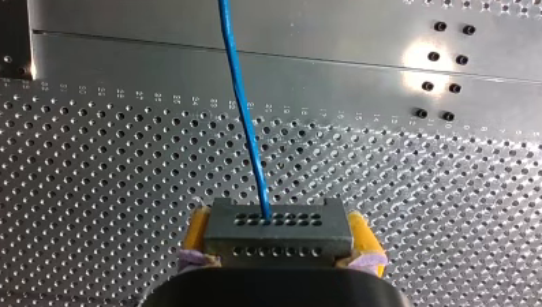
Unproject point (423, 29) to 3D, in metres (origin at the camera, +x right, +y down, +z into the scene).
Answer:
(0.157, -0.127, 0.426)

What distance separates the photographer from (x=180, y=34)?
0.427 m

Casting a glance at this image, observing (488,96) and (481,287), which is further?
(481,287)

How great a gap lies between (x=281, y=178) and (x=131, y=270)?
0.728ft

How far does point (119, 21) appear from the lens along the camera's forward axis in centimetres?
42.4

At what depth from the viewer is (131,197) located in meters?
0.479

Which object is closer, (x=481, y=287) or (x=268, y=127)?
(x=268, y=127)

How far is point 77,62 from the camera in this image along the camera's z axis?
1.428 ft

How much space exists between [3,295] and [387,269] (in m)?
0.484

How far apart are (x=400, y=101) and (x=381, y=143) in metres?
0.050

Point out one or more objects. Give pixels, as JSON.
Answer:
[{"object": "connector", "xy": [279, 229]}]

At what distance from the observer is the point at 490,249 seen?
0.500 metres

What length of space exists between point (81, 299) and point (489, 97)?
0.540m

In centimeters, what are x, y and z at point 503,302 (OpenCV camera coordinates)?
(29.8, 19.1, 52.3)

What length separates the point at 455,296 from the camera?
520 mm

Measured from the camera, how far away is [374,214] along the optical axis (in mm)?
487

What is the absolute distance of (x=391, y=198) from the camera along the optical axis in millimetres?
481

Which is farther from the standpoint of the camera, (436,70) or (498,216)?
(498,216)
